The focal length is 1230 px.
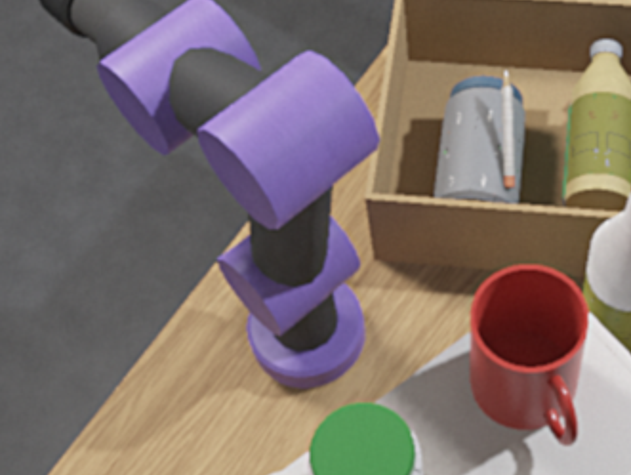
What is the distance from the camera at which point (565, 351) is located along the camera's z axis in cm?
93.0

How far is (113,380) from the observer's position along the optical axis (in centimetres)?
209.5

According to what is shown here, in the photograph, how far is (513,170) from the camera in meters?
1.193

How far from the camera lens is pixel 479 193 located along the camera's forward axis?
118.6 centimetres

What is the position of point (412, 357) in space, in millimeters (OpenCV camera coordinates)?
(95, 117, 1200)

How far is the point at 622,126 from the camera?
1153 millimetres

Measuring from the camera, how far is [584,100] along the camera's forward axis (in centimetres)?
117.4

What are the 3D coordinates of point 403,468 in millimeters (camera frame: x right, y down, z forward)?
(57, 151, 805)

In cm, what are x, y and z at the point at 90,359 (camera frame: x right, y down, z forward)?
(-37.7, 20.6, 212.0)

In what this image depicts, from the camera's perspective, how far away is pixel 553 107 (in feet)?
4.349

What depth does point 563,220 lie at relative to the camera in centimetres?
113.5

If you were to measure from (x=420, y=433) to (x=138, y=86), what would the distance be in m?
0.329

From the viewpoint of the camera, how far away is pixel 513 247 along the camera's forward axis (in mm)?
1192
